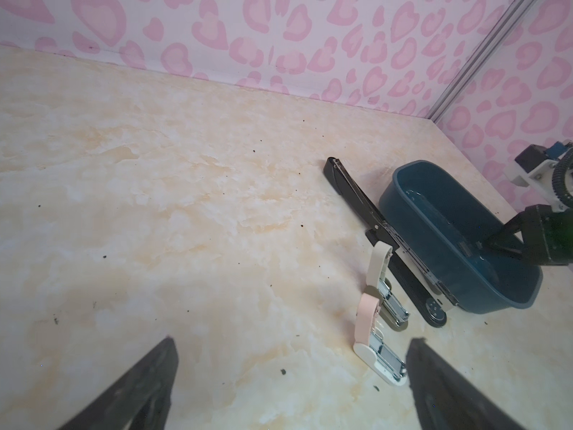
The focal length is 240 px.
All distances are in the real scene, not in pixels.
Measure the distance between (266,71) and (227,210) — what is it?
38.2cm

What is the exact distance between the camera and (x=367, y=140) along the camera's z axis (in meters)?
0.566

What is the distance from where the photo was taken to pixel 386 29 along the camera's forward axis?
56.5cm

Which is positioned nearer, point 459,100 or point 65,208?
point 65,208

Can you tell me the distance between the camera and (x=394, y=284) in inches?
13.37

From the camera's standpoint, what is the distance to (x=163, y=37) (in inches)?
17.86

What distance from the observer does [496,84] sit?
66.8cm

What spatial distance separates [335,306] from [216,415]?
0.158 m

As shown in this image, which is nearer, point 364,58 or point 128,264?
point 128,264

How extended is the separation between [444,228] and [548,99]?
469 millimetres

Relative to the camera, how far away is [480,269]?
1.350ft

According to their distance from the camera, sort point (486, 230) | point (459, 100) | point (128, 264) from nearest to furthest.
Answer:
point (128, 264), point (486, 230), point (459, 100)

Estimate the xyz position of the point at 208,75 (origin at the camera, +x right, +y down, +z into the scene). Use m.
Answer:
(-0.169, -0.282, 0.524)

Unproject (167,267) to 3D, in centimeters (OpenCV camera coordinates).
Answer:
(-12.7, 5.3, 25.9)

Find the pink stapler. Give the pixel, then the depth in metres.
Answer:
(375, 342), 0.261 metres

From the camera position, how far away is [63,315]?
210 mm

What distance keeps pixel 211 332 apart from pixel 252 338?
4.0 centimetres

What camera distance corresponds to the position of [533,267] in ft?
1.176
